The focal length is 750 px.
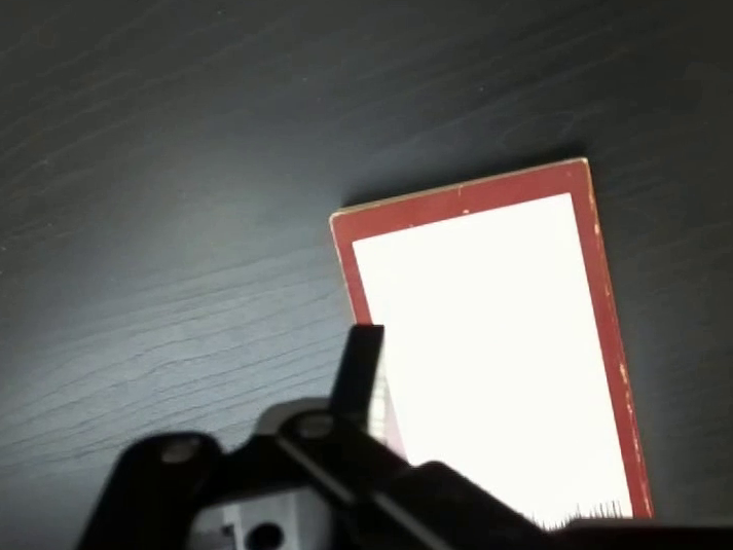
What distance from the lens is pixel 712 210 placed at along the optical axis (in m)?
0.303

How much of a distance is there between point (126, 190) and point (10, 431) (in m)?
0.134

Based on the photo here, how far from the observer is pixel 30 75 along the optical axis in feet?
1.103

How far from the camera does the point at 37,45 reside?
332 millimetres

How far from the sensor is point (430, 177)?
0.319 metres

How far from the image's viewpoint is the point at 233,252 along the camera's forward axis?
341 millimetres

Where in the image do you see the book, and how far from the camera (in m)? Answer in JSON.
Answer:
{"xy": [487, 313], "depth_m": 0.327}

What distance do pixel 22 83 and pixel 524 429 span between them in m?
0.265

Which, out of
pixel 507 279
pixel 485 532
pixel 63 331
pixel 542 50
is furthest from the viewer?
pixel 63 331

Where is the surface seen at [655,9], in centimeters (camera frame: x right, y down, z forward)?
(11.4, -10.5, 28.9)

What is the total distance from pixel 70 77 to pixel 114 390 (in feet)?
0.463

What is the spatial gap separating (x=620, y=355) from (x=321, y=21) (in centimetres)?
19.0

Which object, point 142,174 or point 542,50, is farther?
point 142,174

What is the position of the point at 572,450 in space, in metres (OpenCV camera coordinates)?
(0.094, 0.080, 0.336)

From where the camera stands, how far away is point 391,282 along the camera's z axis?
32.9 centimetres

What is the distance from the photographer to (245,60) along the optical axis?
320 millimetres

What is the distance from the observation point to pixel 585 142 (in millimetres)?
305

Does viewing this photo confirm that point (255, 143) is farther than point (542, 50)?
Yes
